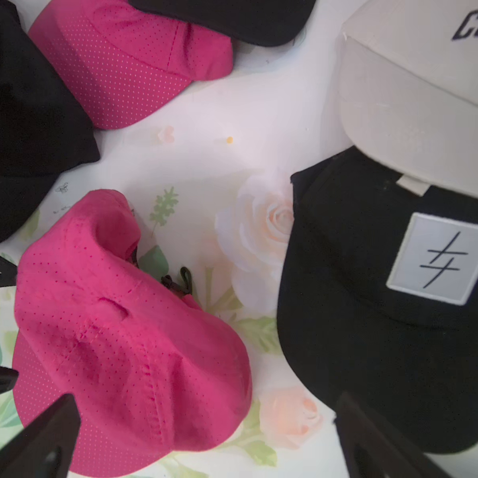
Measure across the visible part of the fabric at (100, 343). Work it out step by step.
Physical span ≈ 14.5 cm
Edge pixels: (25, 252), (188, 450)
Span in the image = √((188 − 25)² + (450 − 252)²) = 256 px
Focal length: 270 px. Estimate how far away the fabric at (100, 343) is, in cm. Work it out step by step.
Distance = focal length × physical span ÷ span in the image = 270 × 14.5 ÷ 256 = 15.3 cm
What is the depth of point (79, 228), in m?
0.140
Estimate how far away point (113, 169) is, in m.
0.266
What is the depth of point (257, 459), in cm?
22.2
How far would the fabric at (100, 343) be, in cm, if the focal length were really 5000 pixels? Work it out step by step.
Distance = focal length × physical span ÷ span in the image = 5000 × 14.5 ÷ 256 = 283.2 cm
